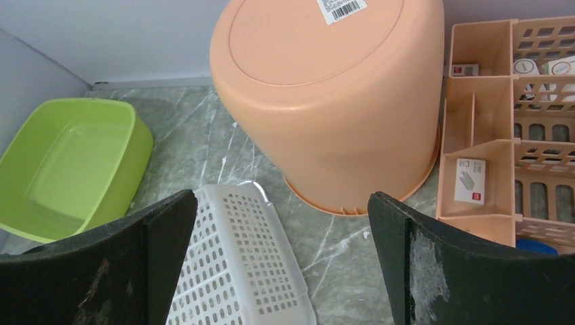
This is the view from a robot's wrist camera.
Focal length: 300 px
Sharing only one half of the picture, left or right, which half would mostly show the white box at (470, 174)?
Answer:
right
Is the right half of the image free of the white box at (470, 174)?
Answer:
no
